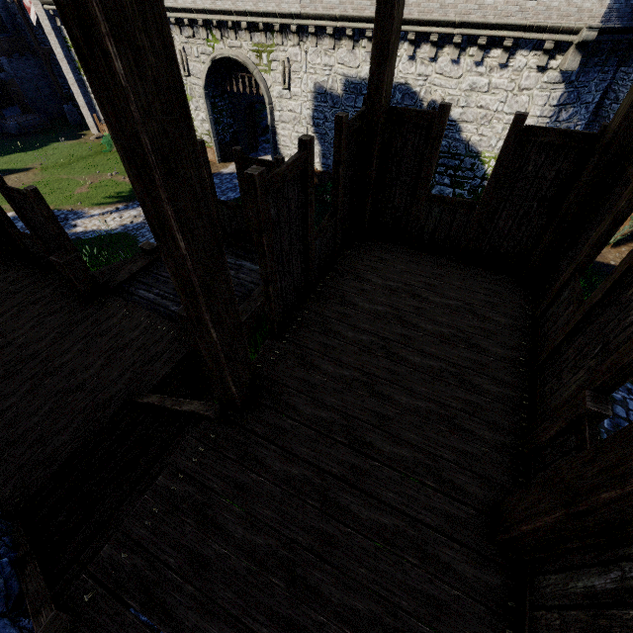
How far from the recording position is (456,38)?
13477mm

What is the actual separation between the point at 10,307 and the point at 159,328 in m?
3.18

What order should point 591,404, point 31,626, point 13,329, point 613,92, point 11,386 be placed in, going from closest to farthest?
1. point 591,404
2. point 31,626
3. point 11,386
4. point 13,329
5. point 613,92

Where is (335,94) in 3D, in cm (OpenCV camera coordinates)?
(105, -1215, 1731)

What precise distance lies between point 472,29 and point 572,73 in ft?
14.8

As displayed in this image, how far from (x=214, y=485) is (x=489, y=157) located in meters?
18.9

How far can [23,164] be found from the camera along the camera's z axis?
2295 cm

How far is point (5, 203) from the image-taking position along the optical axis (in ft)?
63.8

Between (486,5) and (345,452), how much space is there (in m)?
17.5

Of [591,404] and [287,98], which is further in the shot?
[287,98]

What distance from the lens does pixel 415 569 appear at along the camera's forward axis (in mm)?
2633

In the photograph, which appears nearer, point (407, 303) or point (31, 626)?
point (31, 626)

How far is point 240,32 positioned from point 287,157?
6.65 m

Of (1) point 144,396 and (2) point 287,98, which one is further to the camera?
(2) point 287,98

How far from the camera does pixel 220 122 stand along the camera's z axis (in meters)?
22.7

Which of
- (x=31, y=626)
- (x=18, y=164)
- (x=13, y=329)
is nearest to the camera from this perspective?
(x=31, y=626)

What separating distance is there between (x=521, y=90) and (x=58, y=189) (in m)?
26.8

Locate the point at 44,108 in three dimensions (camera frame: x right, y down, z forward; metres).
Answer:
(-25.48, -19.47, 29.59)

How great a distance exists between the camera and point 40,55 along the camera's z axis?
2786 cm

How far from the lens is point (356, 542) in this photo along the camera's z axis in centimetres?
276

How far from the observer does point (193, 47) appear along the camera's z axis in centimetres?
1916

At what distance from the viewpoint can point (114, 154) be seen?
24.8 m

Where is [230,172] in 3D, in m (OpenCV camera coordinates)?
(-6.15, -10.34, 22.75)
